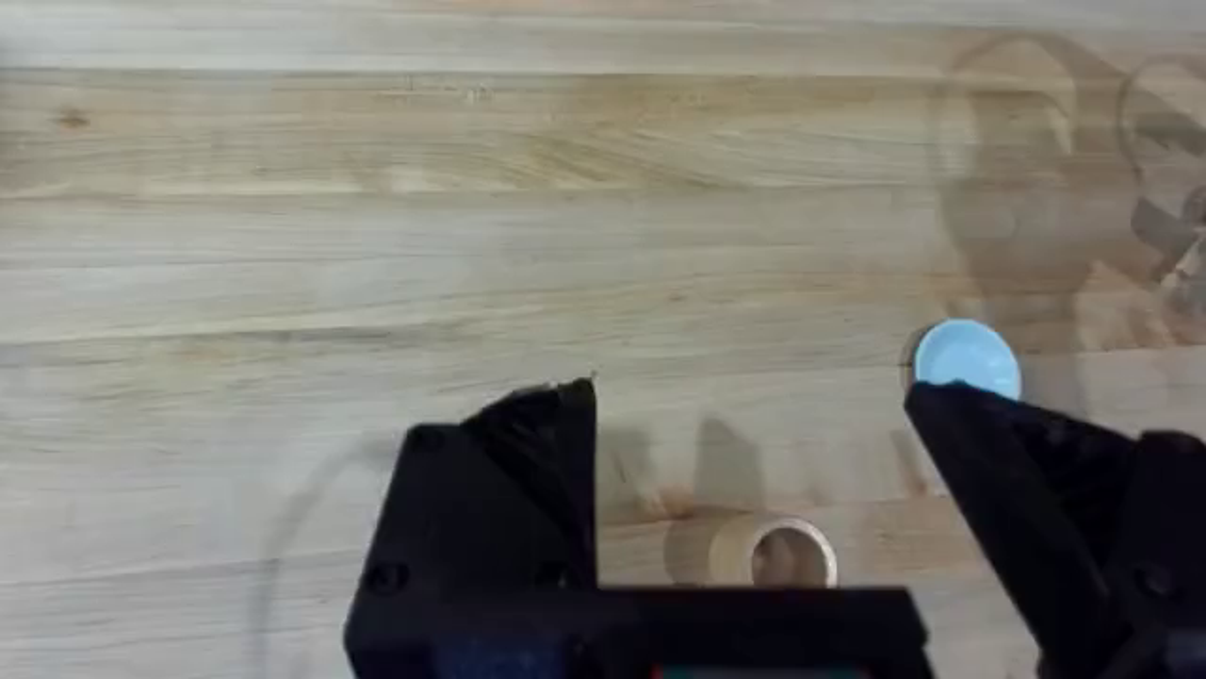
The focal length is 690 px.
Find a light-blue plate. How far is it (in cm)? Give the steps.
Pixel: (965, 355)
Opposite edges: (918, 345), (1018, 364)
Size in pixels = √((1018 − 918)² + (364 − 345)²) = 102 px
True size ≈ 7.4 cm
Distance = focal length × true size ÷ size in pixels = 690 × 7.4 ÷ 102 = 50.1 cm
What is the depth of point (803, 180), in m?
0.507
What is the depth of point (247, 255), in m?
0.438
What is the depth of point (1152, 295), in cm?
52.7
